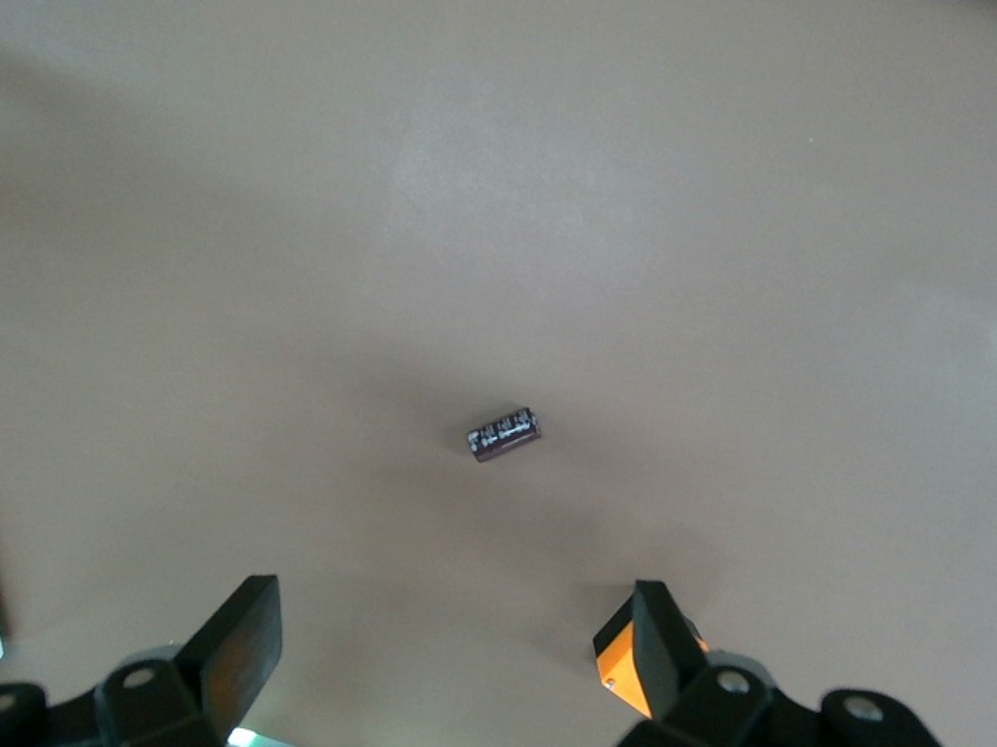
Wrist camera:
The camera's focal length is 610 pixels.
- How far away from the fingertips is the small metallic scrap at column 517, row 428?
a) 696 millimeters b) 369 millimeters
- b) 369 millimeters
